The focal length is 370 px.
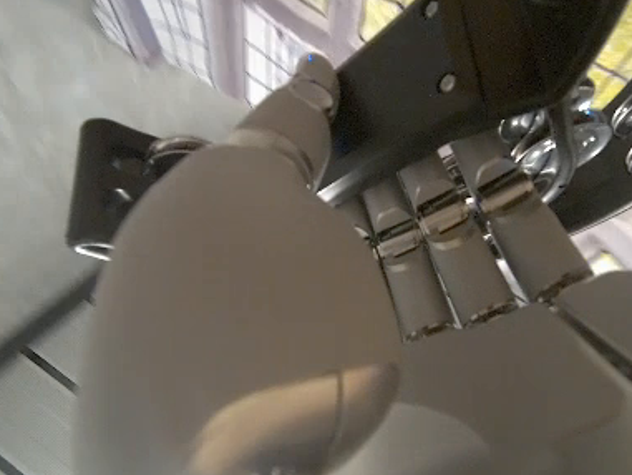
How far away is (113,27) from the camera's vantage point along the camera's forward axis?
3.203ft

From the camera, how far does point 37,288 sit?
4.346 feet

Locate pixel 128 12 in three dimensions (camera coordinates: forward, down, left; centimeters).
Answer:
(90.4, -45.0, 39.6)

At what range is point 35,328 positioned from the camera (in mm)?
1401

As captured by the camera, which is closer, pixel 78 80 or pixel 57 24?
pixel 57 24

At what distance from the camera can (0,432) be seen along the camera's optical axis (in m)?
1.29

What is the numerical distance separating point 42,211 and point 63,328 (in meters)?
0.43

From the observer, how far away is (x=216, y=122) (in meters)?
1.51

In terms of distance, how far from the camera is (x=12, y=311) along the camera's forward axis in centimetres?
130.6

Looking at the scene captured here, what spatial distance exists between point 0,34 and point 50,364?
3.094 ft

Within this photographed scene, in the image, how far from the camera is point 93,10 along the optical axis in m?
0.96

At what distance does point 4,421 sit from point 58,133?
84.5 centimetres

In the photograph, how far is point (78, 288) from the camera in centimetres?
146.5

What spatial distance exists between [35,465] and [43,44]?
109.5 cm

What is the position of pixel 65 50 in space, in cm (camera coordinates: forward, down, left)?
(97.0, -39.1, 55.8)

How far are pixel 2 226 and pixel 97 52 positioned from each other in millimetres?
487

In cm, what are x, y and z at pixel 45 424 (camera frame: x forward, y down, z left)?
(131.0, 53.9, 82.5)

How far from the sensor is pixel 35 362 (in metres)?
1.38

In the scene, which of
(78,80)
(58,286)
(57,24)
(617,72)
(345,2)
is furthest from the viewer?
(58,286)

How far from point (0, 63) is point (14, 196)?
32.8 centimetres

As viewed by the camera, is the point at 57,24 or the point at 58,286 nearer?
the point at 57,24

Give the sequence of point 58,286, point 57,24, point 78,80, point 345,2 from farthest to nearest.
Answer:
point 58,286
point 78,80
point 57,24
point 345,2

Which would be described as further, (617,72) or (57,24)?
(57,24)
